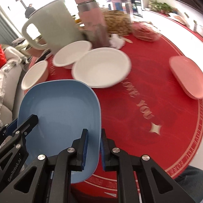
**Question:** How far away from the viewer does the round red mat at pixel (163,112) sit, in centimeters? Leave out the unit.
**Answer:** 16.8

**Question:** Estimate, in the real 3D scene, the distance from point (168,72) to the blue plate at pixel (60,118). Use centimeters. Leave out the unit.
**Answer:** 27.6

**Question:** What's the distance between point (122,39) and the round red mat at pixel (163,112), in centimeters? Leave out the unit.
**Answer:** 25.0

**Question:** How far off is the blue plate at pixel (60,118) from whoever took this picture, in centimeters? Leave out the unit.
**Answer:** 13.7

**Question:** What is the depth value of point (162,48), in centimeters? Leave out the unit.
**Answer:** 25.1

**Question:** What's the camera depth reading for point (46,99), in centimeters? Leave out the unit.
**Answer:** 14.3

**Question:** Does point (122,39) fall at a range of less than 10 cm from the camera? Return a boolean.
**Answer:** False

